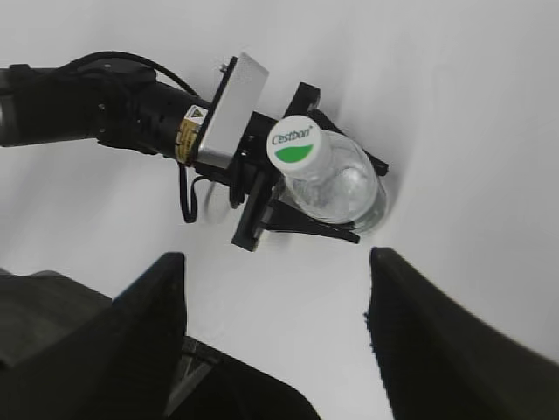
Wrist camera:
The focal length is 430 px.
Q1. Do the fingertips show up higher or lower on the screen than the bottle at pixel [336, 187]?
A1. In the camera image, the fingertips appear lower than the bottle at pixel [336, 187].

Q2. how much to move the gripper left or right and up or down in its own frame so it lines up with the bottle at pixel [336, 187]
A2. Shift 3.9 centimeters right and 3.2 centimeters down.

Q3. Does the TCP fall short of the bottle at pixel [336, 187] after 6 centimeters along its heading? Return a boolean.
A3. true

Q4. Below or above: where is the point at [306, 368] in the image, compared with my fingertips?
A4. In the image, the point at [306, 368] is below the fingertips.

